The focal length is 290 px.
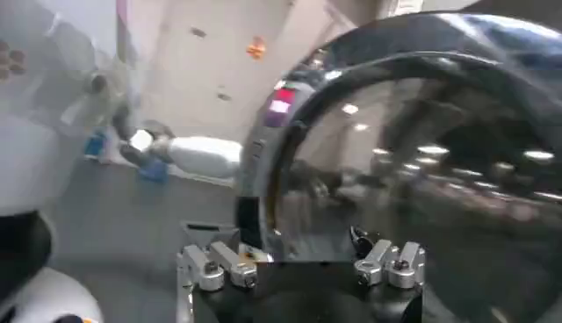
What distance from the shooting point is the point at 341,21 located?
1812mm
